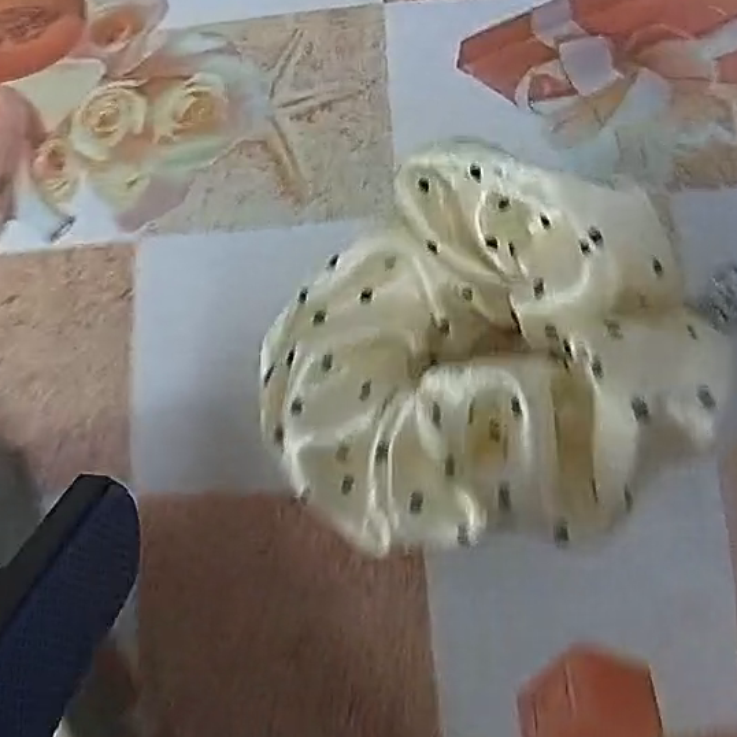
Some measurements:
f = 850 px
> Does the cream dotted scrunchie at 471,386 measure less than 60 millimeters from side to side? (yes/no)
no
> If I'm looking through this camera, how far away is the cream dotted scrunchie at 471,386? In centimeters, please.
14.9
